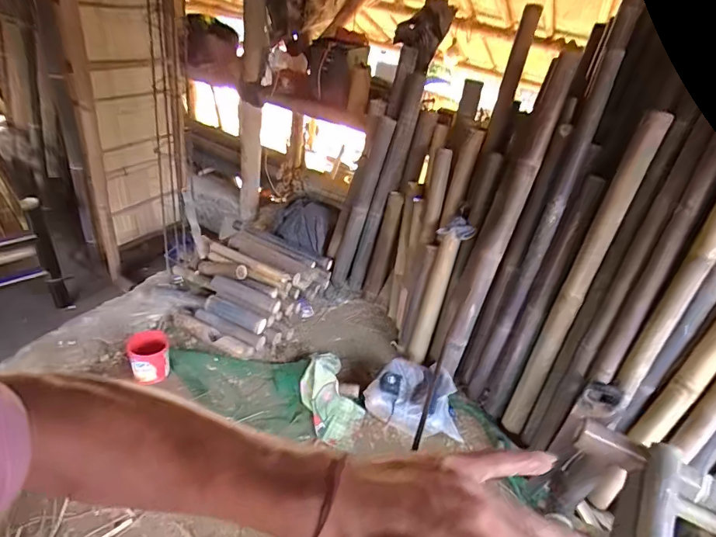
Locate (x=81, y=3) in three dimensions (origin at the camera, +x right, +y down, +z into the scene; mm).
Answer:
(-1028, -988, 1619)

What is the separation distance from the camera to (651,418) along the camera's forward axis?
56.09 inches

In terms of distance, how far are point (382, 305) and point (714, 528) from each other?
4.896ft

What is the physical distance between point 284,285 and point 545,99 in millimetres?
1324

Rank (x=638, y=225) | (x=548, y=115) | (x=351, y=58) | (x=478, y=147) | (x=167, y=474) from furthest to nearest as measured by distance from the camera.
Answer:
(x=351, y=58)
(x=478, y=147)
(x=548, y=115)
(x=638, y=225)
(x=167, y=474)

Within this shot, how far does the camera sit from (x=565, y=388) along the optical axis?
5.133 ft

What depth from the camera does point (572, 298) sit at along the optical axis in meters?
1.560

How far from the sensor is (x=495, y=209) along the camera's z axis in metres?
1.765

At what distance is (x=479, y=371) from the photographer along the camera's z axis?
1.803m

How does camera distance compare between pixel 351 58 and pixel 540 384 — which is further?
pixel 351 58

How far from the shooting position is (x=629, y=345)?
1.402 m

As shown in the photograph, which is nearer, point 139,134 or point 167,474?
point 167,474

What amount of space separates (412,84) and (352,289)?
108.1 cm

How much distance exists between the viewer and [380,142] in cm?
208.1

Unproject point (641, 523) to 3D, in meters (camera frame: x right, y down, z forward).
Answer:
(0.606, 0.546, 0.930)

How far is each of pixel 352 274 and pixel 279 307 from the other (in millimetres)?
523

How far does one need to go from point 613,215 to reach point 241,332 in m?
1.496

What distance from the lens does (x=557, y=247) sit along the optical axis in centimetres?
161.9

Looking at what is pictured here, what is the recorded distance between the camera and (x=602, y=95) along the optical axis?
1.480 metres

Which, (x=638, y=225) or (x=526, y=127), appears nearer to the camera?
(x=638, y=225)

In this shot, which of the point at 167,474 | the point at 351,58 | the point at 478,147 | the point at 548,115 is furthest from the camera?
the point at 351,58

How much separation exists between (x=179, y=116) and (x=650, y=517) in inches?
94.43

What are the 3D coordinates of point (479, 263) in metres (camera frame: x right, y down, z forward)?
(0.495, -0.021, 1.770)
